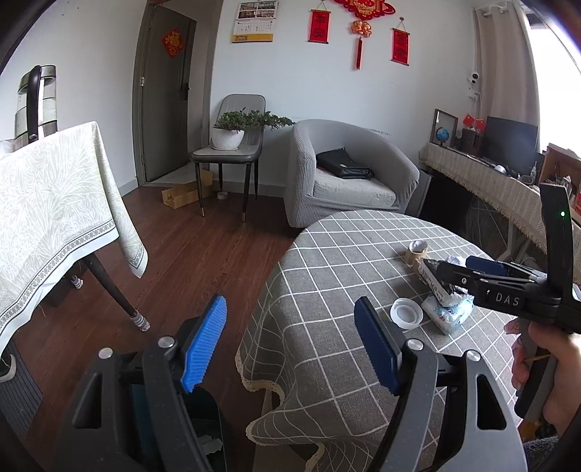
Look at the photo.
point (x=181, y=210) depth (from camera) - 1.5 m
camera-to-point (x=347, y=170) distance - 1.2 m
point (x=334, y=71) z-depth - 1.2 m
